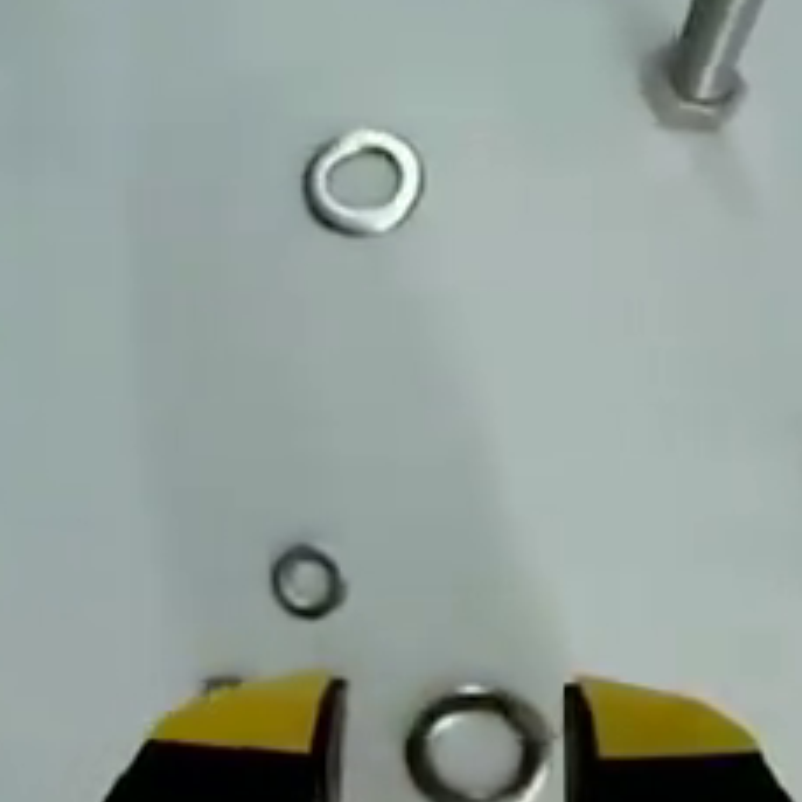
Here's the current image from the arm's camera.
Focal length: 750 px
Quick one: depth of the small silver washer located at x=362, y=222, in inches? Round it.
8 in.
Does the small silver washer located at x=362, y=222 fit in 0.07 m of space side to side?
Yes.
